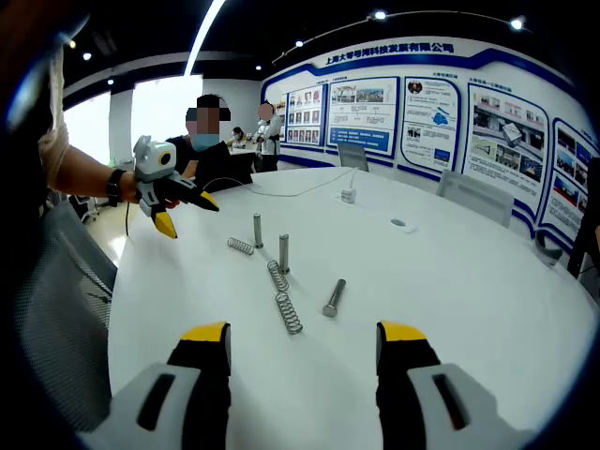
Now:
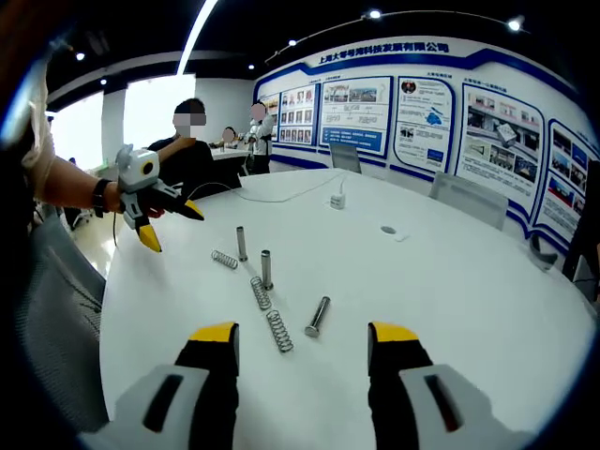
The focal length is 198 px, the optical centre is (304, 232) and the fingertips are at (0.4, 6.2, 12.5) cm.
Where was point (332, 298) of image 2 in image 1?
[347, 281]
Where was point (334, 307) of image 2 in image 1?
[348, 290]
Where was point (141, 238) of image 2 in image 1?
[156, 225]
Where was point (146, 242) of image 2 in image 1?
[162, 229]
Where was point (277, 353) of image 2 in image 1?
[286, 335]
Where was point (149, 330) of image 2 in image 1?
[161, 314]
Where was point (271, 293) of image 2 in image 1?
[288, 277]
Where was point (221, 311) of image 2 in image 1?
[234, 296]
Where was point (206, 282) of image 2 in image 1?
[221, 268]
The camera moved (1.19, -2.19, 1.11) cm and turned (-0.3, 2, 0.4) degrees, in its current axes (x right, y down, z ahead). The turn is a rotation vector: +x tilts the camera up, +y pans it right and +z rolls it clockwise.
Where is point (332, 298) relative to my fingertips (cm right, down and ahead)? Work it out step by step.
Same point in image 1: (347, 281)
Lens distortion: small
With the camera's turn undone = (347, 281) rotated by (0.3, -2, -0.4) degrees = (340, 279)
Parallax in y = 279 - 298 = -19 px
Pixels from centre = 279 - 232 = 47 px
Depth = (focal length · move down - pixels from centre · move ahead) / parallax = (198 · (-2.19) - 47 · 1.11) / (-19) = (-433.62 - 52.17) / (-19) = -485.79 / (-19) = 25.6 cm
Right of the camera ≈ 3.9 cm
Down from the camera ≈ 9.1 cm
From the fingertips = (right, down, depth) - fingertips = (3.9, 9.1, 25.6) - (0.4, 6.2, 12.5) = (3.5, 2.9, 13.1) cm
Between the fingers? no
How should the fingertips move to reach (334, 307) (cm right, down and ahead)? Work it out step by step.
Same point in image 1: (348, 290)
Lens distortion: too large to triangulate
Estimated depth ≈ 23.6 cm
Right of the camera ≈ 3.8 cm
Down from the camera ≈ 9.6 cm
From the fingertips = (right, down, depth) - fingertips = (3.8, 9.6, 23.6) - (0.4, 6.2, 12.5) = (3.4, 3.4, 11.1) cm
Between the fingers? no
